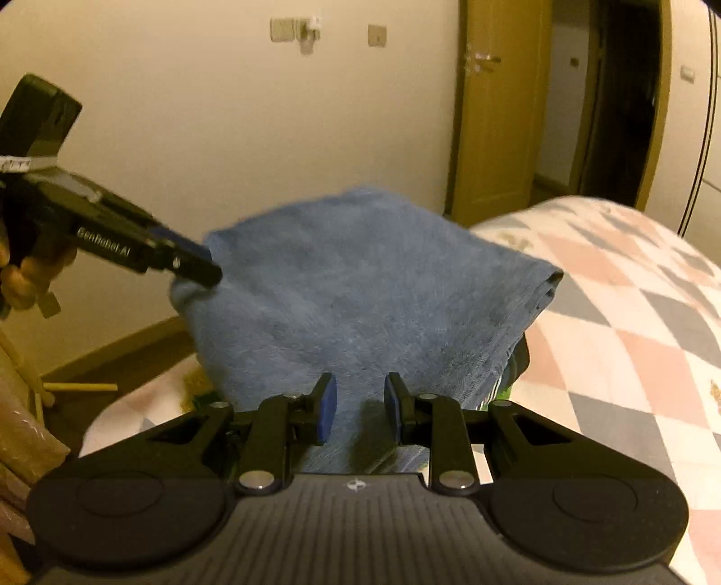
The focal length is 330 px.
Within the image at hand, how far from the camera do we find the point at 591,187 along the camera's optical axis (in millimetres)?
2515

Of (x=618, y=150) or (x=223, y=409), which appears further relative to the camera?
(x=618, y=150)

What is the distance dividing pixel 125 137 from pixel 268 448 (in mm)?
1136

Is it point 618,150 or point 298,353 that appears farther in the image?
point 618,150

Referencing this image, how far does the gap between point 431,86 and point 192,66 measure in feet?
3.390

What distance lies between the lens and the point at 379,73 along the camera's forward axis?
3.674 ft

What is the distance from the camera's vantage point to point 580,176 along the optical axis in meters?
2.378

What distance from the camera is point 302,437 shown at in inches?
3.67

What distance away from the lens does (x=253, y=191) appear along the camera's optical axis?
1161mm

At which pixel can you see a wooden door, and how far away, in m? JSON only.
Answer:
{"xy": [495, 113], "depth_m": 1.447}

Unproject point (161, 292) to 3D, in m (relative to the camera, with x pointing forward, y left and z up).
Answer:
(1.143, 0.740, 0.060)

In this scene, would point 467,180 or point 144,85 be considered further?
point 467,180

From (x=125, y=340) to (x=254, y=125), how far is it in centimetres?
95.4

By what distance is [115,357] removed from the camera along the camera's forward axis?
44.04 inches

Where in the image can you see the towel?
(360, 292)

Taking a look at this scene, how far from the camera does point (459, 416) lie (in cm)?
8.4

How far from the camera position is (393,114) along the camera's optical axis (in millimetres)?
1282

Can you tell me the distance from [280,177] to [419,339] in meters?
1.181

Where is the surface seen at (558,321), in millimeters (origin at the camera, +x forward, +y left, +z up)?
(383, -263, -18)
